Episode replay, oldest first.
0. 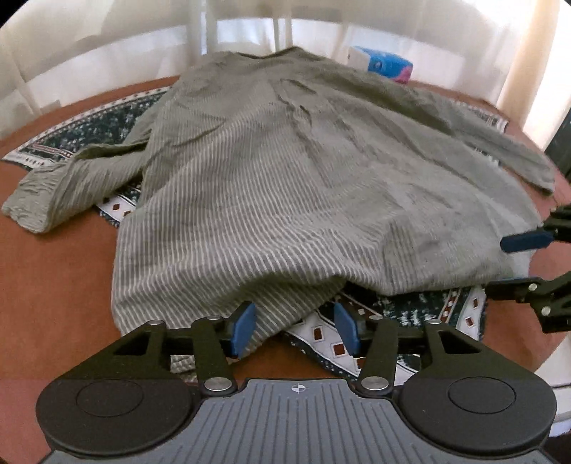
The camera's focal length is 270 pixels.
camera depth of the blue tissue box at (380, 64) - 17.7 in
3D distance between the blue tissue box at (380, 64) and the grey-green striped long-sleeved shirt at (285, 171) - 16.6 in
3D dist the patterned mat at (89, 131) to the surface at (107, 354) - 15.2 in
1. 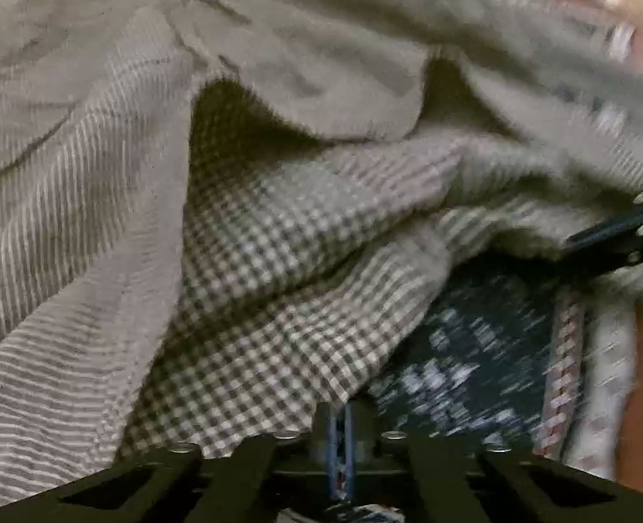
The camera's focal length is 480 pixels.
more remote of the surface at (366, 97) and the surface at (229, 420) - The surface at (366, 97)
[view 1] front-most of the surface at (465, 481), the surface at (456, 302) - The surface at (465, 481)
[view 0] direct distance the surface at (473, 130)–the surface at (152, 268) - 19.5 in
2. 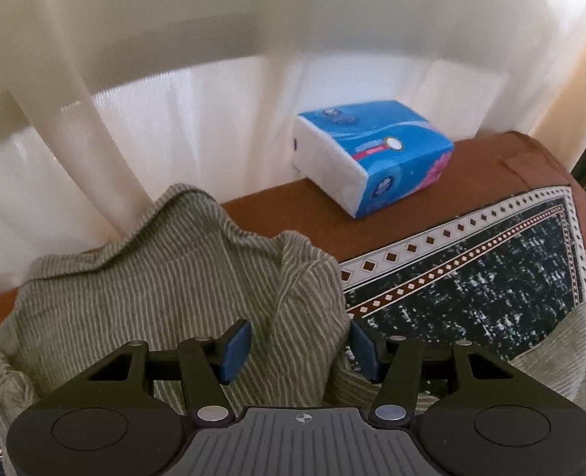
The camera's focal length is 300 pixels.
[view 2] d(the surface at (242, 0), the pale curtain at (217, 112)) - 3.5 in
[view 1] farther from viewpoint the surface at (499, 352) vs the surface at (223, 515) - The surface at (499, 352)
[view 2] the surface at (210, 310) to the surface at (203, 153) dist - 5.2 in
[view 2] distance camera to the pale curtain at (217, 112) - 8.4 in
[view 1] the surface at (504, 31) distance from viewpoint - 13.3 in
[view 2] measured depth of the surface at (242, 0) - 5.9 in
